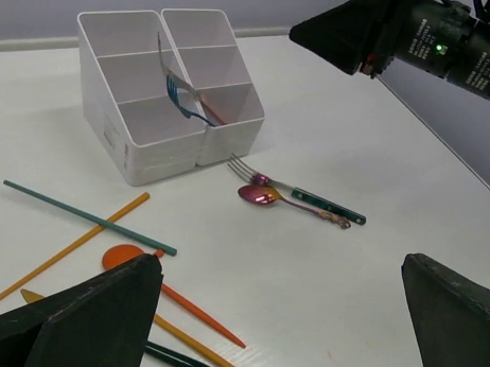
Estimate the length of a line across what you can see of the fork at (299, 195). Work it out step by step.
Physical span ≈ 20.3 cm
Edges: (228, 162), (359, 224)
Span in pixels = √((359 - 228)² + (224 - 162)²) = 145 px
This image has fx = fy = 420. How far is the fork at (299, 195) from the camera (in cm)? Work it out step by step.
Depth = focal length · physical span / span in pixels = 420 · 20.3 / 145 = 58.8 cm
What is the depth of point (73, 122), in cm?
51.7
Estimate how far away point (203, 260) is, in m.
0.469
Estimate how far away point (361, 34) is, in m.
0.368
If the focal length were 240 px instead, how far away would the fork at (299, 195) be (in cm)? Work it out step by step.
Depth = focal length · physical span / span in pixels = 240 · 20.3 / 145 = 33.6 cm
